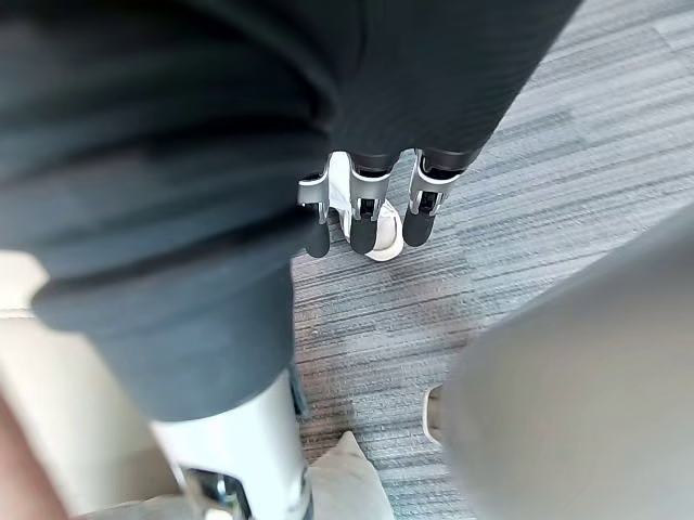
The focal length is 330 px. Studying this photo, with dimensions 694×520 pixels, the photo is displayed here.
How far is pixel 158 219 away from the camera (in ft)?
0.157

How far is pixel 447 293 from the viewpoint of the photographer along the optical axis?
531 mm

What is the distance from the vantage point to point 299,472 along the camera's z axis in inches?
3.31

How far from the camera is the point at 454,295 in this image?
1.726ft

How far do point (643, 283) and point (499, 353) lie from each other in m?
0.048

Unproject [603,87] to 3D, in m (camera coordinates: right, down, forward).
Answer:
(0.449, -0.315, 0.545)

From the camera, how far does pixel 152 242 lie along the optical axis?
4.9cm

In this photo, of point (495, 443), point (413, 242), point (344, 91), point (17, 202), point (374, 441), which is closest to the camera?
point (17, 202)

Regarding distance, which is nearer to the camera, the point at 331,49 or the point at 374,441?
the point at 331,49

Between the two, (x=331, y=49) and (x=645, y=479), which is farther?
(x=645, y=479)

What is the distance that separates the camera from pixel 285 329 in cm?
7.0

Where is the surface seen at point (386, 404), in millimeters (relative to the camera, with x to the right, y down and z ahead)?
(77, 209, 518)

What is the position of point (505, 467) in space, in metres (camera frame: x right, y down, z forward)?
(0.059, 0.068, 0.114)

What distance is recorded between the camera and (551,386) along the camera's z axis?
10.3 centimetres

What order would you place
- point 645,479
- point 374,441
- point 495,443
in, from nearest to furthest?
point 645,479
point 495,443
point 374,441

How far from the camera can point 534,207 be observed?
525 mm

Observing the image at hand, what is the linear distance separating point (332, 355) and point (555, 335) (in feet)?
1.579

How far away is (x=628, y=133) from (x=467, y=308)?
14.88 inches

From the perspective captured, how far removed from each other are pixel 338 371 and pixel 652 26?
814 mm

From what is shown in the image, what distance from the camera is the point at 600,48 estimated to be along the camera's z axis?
0.567m

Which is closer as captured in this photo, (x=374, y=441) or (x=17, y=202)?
(x=17, y=202)

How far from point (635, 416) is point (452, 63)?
0.331ft
